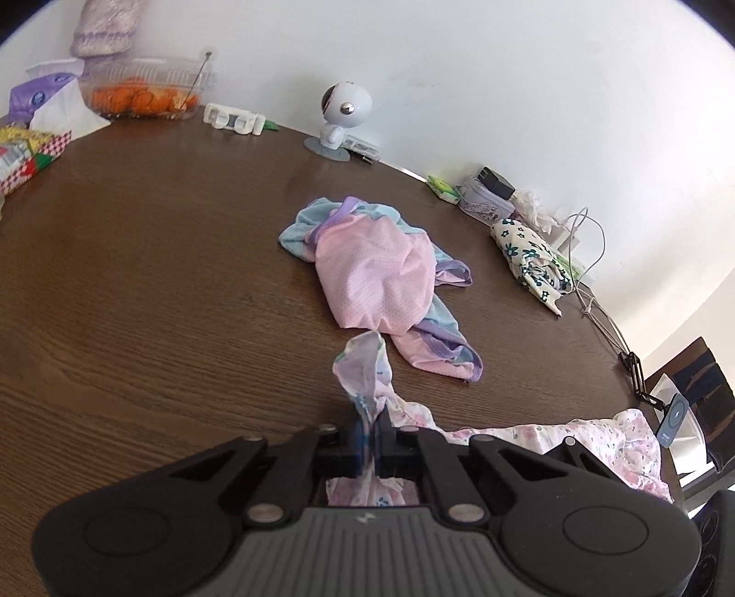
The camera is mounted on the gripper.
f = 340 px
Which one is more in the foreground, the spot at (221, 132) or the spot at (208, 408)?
The spot at (208, 408).
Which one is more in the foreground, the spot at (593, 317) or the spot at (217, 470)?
The spot at (217, 470).
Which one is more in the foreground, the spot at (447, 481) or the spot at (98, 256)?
The spot at (447, 481).
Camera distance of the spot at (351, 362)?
About 161mm.
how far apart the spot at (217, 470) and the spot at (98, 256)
About 235mm.
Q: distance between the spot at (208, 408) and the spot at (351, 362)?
About 94mm.
